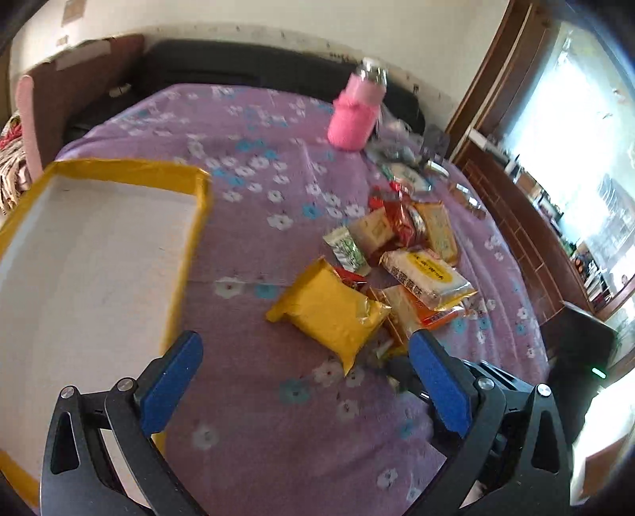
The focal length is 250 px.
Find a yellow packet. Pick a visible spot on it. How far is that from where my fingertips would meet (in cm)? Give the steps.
Where the fingertips would meet: at (304, 324), depth ≈ 13.1 cm
Yellow packet: at (329, 314), depth ≈ 17.4 cm
Ahead = object depth - fingertip depth = 17.4 - 13.1 = 4.3 cm
Right of the fingertips ≈ 1.7 cm
Down from the fingertips ≈ 0.4 cm
Total distance = √(ahead² + right² + down²) = √(4.3² + 1.7² + 0.4²) = 4.6 cm
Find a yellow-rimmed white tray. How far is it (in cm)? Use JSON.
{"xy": [131, 166], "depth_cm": 19.5}
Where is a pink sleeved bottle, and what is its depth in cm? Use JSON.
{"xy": [357, 115], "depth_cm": 37.0}
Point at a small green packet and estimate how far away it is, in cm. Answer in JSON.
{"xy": [347, 249], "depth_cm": 23.2}
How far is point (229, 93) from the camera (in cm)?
48.4
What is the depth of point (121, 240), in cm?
17.9
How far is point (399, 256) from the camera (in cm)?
24.1
